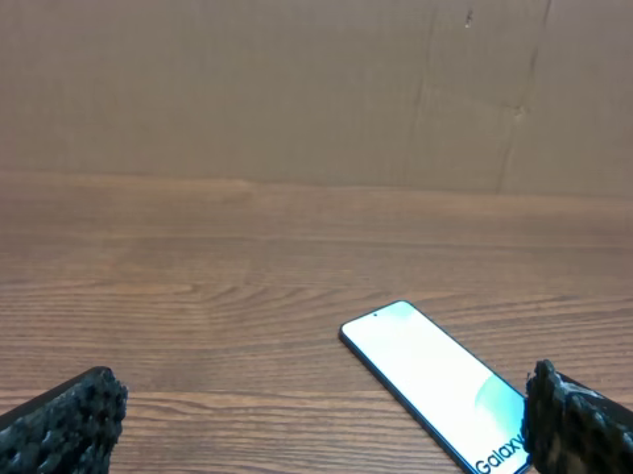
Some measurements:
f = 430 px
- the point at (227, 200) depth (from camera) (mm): 562
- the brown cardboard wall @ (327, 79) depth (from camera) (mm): 561
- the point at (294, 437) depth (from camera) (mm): 272
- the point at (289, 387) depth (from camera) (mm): 306
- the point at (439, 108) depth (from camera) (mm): 583
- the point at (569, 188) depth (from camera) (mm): 644
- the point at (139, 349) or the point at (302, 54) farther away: point at (302, 54)
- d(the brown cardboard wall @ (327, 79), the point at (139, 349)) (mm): 402
